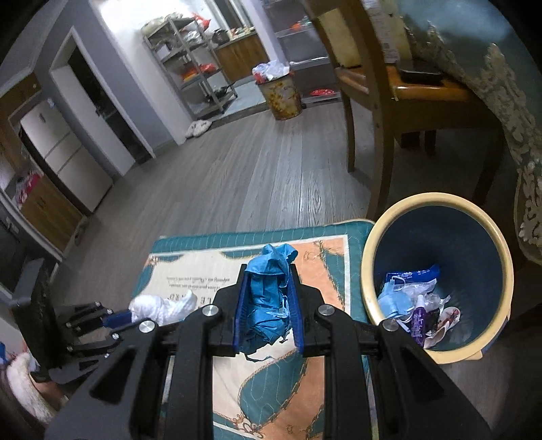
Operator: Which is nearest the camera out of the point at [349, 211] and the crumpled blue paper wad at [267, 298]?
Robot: The crumpled blue paper wad at [267, 298].
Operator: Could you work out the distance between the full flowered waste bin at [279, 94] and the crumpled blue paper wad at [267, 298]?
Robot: 50.2 in.
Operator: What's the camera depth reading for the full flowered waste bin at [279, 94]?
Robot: 42.9 in.
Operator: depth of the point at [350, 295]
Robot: 10.2 in.
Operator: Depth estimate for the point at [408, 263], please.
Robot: 14.1 in.
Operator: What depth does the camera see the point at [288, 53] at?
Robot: 39.7 in.
